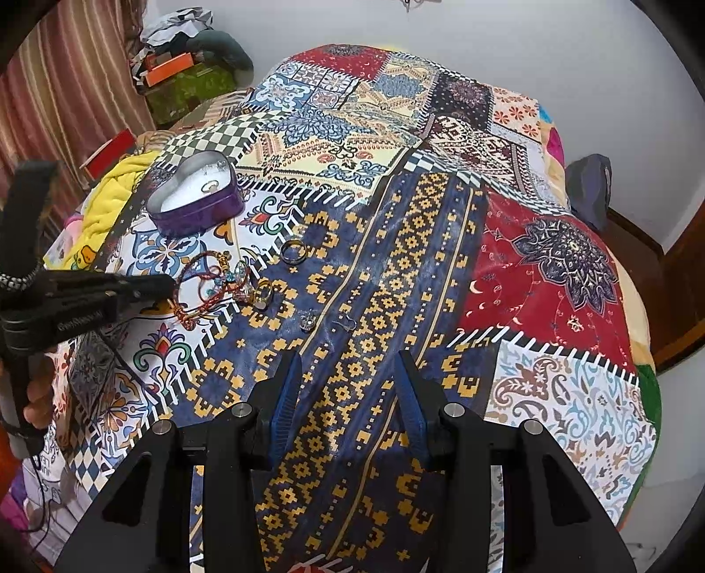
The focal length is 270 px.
Input: I'd like the distance from the camera to point column 173, row 425. [centimetres]
Output: 6.5 cm
Input: I'd like the distance from the camera to point column 389, row 418. [centimetres]
Output: 13.8 cm
Input: I'd like the distance from the camera to point column 291, row 387. [centimetres]
Output: 9.8 cm
Input: I'd like the distance from the camera to point column 398, row 319. [centimetres]
Output: 18.5 cm
Input: I'd like the distance from the camera to point column 369, row 106. [centimetres]
Output: 46.3 cm
Input: I'd like the distance from the camera to point column 413, row 190. [centimetres]
Output: 21.4 cm
Input: How far does the camera sit from point column 315, row 480? [centimetres]
Output: 12.4 cm
